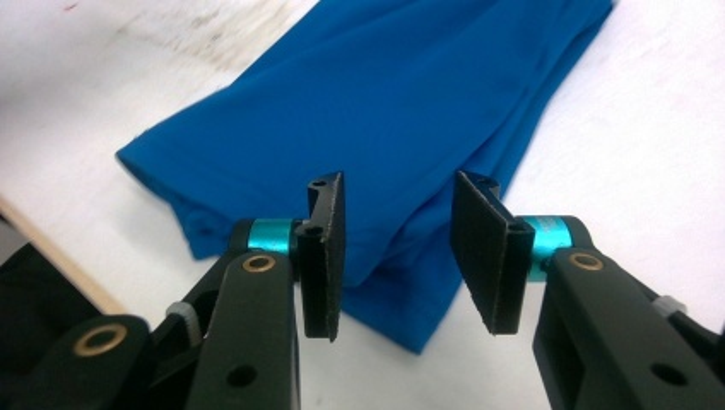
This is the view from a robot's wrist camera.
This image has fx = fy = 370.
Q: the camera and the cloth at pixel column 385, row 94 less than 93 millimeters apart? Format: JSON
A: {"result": false}
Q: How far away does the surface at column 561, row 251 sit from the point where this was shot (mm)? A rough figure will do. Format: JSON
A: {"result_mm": 76}
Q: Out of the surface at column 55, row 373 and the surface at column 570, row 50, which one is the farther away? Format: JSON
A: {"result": "surface at column 570, row 50"}
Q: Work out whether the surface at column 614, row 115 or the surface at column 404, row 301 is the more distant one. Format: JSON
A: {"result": "surface at column 614, row 115"}
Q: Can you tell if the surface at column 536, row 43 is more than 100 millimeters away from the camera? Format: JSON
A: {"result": true}
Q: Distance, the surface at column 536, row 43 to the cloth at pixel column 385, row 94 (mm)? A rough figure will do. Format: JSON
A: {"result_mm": 80}
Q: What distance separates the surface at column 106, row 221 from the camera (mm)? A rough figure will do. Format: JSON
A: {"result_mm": 192}
